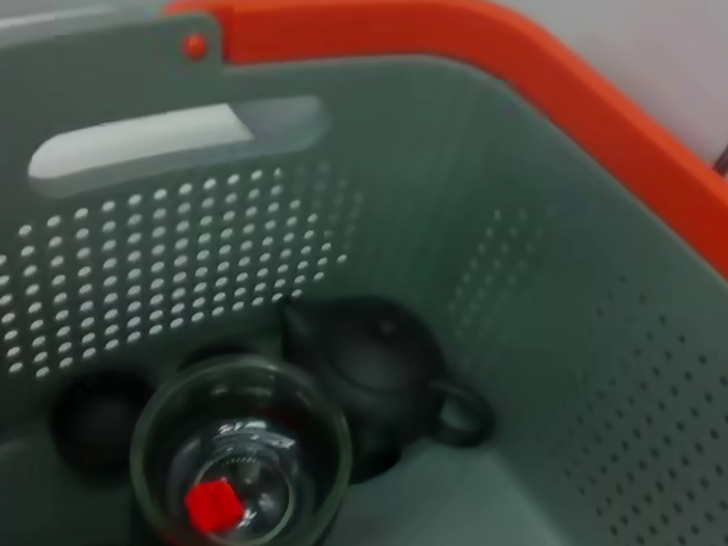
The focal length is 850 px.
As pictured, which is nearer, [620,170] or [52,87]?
[52,87]

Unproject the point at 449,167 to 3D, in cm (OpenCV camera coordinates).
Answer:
(3.7, -4.6, 36.9)

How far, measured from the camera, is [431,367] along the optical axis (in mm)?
392

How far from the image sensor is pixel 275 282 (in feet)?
1.319

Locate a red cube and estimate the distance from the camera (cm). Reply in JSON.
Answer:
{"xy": [212, 505], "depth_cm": 33.7}

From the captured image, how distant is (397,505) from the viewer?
388mm

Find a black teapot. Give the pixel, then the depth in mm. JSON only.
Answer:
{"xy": [376, 368], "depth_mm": 379}

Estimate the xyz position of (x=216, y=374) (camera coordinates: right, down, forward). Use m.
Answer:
(-0.057, 0.039, 0.331)

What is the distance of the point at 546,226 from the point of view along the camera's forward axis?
34.6 centimetres

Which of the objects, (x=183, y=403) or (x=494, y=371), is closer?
(x=183, y=403)

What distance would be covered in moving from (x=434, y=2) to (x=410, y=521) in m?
0.224

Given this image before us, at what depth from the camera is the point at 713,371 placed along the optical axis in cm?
30.4

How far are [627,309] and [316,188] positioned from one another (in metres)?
0.139

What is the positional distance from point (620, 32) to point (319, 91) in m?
0.120

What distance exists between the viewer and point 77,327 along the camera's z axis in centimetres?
35.4

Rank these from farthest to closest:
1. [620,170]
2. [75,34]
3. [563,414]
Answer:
[563,414]
[620,170]
[75,34]

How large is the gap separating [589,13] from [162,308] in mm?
218

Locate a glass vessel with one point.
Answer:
(240, 472)

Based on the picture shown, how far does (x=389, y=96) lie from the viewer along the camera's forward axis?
0.345 metres

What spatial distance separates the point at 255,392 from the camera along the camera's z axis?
0.343 meters
